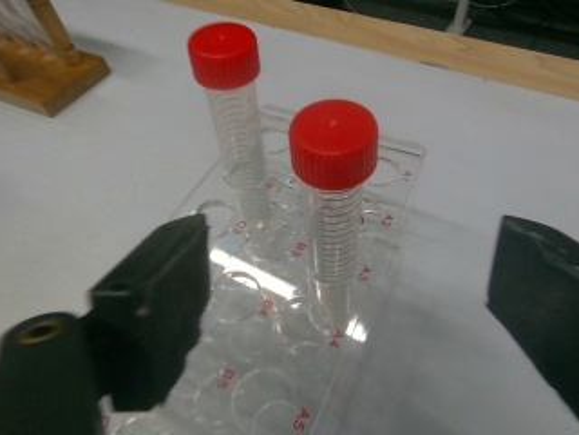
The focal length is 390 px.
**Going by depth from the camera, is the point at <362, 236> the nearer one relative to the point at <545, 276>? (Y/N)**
N.

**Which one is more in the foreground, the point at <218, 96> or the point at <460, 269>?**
The point at <218, 96>.

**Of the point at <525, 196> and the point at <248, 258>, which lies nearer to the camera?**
The point at <248, 258>.

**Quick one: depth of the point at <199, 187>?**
25.6 centimetres.

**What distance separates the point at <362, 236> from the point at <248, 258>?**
4.1 centimetres.

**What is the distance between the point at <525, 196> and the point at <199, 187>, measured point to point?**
20.2 centimetres.

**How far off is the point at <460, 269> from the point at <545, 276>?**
14.0 centimetres.

